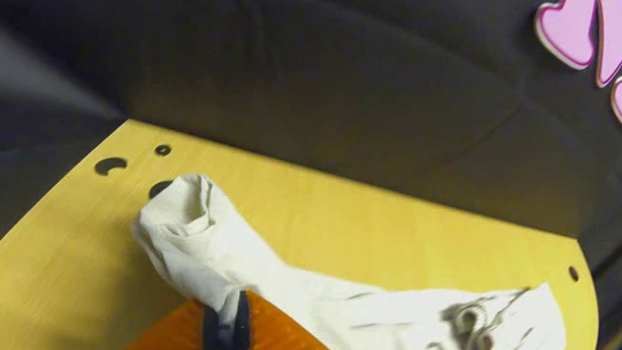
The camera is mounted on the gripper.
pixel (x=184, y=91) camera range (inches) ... 13.4
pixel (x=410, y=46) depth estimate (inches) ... 10.1
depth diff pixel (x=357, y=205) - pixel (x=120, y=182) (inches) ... 4.4
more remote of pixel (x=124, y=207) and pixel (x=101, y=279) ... pixel (x=124, y=207)
